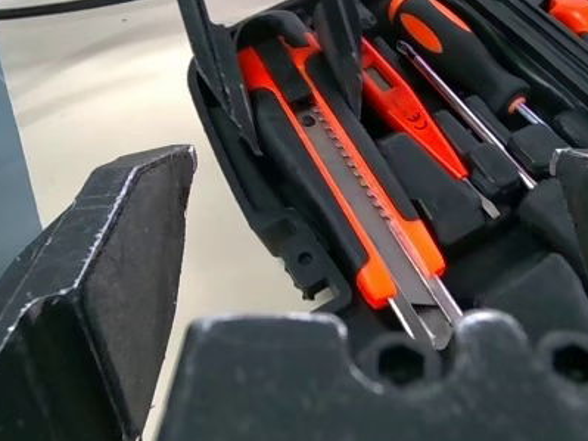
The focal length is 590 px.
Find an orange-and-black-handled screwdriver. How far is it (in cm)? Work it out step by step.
Pixel: (426, 24)
Edges: (449, 80), (483, 46)
Size in the image = √((483 − 449)² + (80 − 46)²) = 48 px
Real size ≈ 2.1 cm
Distance = focal length × real size / size in the image = 590 × 2.1 / 48 = 25.8 cm
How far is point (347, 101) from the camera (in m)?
0.237
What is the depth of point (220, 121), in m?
0.241
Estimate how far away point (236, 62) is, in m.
0.225
